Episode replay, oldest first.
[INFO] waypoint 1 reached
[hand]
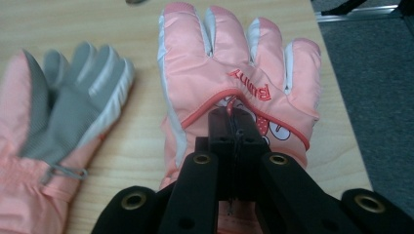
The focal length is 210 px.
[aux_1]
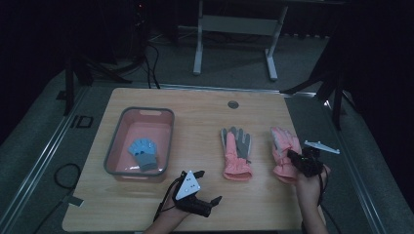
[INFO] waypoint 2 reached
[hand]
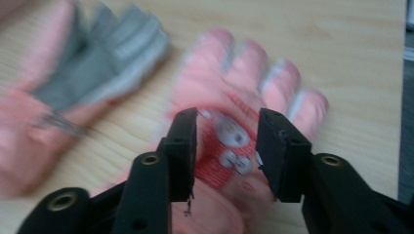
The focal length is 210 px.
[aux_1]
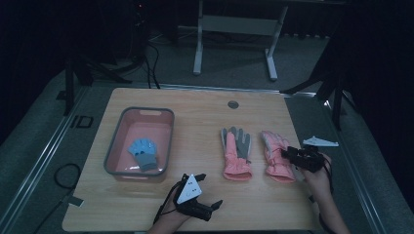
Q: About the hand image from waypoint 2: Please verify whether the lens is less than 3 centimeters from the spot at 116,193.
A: no
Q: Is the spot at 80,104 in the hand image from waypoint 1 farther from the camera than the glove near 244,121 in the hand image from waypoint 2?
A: yes
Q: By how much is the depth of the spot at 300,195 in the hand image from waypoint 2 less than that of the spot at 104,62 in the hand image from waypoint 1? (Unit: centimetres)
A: 15.1
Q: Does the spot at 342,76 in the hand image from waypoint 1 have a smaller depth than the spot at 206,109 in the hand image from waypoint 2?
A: no
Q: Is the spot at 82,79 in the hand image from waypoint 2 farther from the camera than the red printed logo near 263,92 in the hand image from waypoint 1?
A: yes
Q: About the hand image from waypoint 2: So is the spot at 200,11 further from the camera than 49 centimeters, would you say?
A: no
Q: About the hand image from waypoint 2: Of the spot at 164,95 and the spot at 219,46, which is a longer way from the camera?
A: spot at 164,95
